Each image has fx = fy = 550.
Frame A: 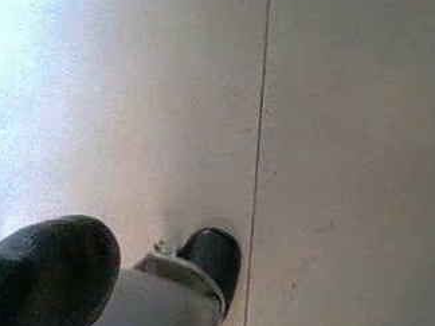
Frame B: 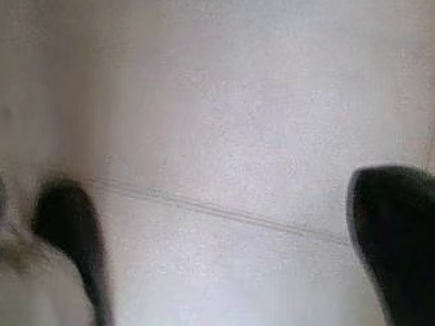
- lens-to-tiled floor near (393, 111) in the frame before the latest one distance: 58.9 centimeters
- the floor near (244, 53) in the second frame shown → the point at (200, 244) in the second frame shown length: 23.0 centimeters
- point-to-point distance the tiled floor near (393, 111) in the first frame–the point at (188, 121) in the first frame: 22.4 centimeters
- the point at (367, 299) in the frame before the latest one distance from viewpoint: 59.7 centimeters
